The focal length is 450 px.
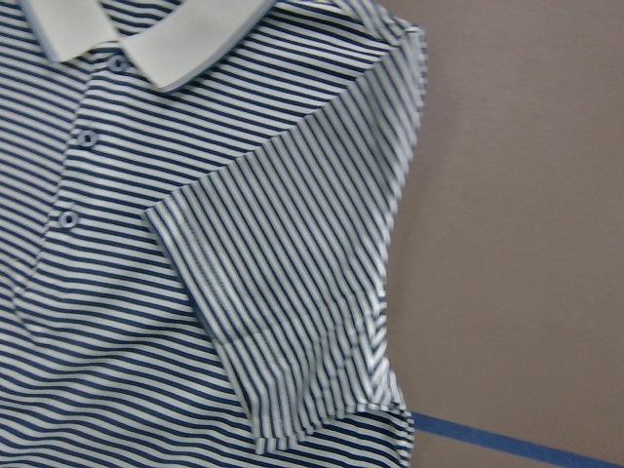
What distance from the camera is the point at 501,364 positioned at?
27.4cm

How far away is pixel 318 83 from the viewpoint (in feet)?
0.92

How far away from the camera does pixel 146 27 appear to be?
0.28 m

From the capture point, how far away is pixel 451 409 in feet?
0.89

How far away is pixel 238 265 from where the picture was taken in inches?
10.62

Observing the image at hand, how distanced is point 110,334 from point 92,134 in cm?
12.0

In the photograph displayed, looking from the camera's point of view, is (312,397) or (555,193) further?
(555,193)

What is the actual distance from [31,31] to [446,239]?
288 millimetres

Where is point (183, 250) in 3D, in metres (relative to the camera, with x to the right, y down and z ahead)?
(-0.077, 0.010, 0.269)

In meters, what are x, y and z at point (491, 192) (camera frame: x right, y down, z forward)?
(0.111, -0.025, 0.281)

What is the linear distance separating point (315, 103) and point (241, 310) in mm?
134

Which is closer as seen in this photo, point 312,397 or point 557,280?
point 312,397

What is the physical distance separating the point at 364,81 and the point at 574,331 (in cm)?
19.9

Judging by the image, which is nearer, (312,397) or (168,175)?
(312,397)

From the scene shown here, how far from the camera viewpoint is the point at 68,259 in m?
0.27

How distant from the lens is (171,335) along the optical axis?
10.55 inches

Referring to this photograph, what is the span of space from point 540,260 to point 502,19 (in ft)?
0.51

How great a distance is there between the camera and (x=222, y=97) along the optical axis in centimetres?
27.9

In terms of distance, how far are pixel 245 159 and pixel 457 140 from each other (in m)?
0.13

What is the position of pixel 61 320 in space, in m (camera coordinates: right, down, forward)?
(-0.148, 0.052, 0.266)

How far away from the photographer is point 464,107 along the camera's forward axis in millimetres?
284
